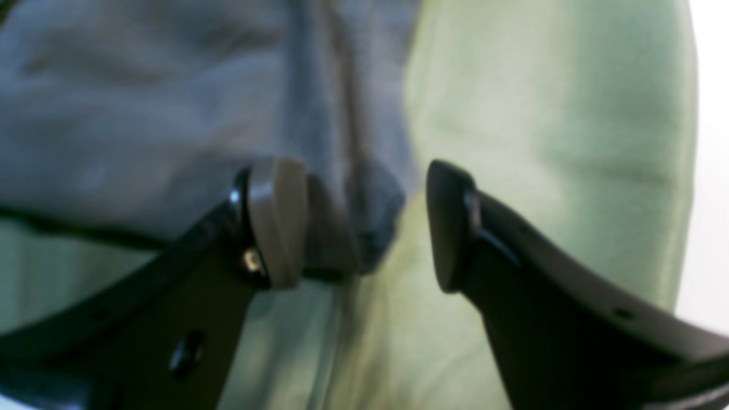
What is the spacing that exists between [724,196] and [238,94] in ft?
0.932

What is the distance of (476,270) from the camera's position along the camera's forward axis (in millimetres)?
83

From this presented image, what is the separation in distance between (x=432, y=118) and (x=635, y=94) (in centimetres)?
11.2

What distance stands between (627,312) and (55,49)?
0.619 ft

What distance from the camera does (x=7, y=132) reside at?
4.38 inches

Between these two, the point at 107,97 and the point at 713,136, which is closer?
the point at 107,97

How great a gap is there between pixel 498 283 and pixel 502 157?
104 millimetres

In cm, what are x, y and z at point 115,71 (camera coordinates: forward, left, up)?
(12.1, 9.8, 5.2)

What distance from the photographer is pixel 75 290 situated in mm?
114

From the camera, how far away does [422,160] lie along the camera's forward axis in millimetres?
149

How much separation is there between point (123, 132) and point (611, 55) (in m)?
0.236

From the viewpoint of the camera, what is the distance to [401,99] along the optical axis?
0.484 feet

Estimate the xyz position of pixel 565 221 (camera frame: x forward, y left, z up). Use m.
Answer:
(0.163, -0.105, -0.009)

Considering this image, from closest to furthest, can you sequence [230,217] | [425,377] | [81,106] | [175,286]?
[175,286] → [230,217] → [81,106] → [425,377]

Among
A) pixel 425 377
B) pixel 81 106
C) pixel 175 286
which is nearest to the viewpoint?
pixel 175 286

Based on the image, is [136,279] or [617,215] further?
[617,215]

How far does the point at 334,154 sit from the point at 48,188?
4.09 inches

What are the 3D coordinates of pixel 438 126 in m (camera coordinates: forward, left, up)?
(0.157, -0.037, 0.040)

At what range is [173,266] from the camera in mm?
65

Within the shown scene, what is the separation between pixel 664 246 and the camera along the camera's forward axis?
0.517 ft

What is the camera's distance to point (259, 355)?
127mm

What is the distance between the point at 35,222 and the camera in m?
0.112

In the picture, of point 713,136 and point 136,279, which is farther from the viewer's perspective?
point 713,136
